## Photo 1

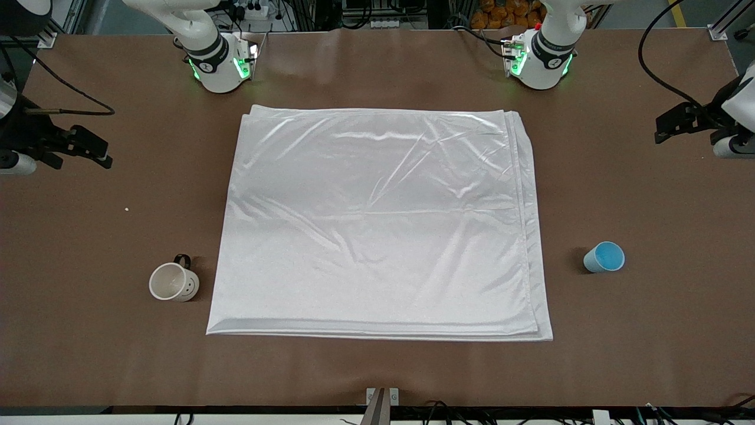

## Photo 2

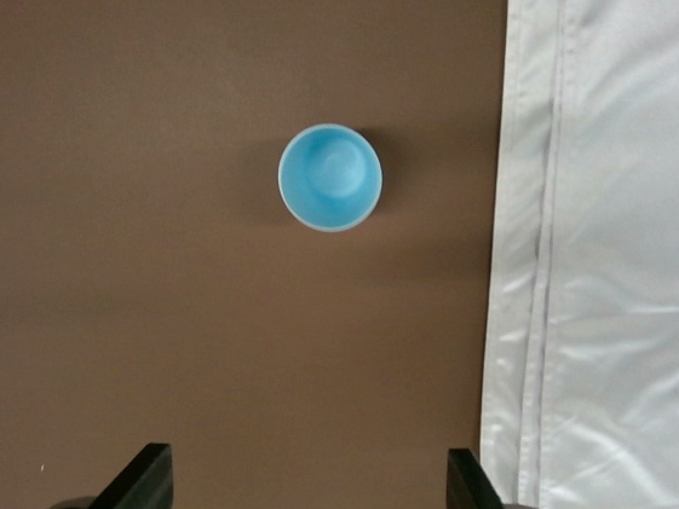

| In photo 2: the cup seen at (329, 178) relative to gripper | right 0.1 centimeters; up 14.0 centimeters; forward 25.6 centimeters |
